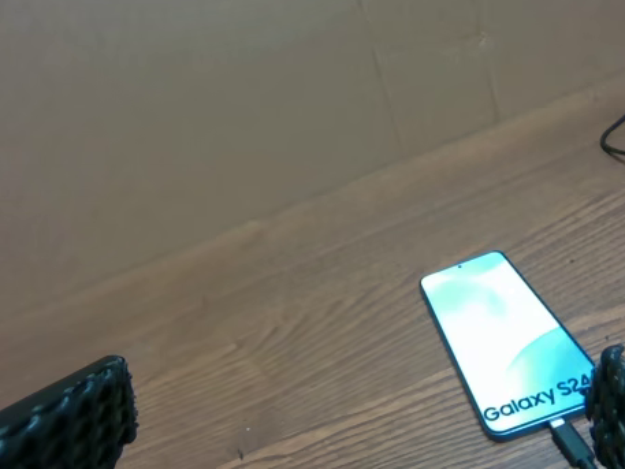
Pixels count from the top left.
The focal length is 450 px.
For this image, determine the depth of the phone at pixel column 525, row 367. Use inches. about 10.8 in
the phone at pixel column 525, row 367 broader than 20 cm no
